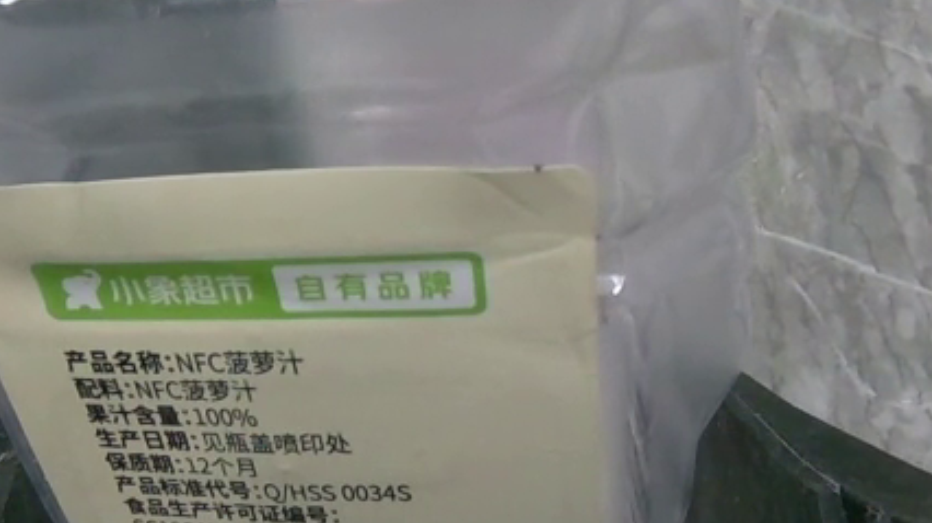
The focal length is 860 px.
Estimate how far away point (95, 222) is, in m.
0.061
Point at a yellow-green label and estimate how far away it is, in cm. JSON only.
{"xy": [401, 285], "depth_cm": 6.0}
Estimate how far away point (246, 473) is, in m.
0.071
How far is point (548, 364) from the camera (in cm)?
6.3
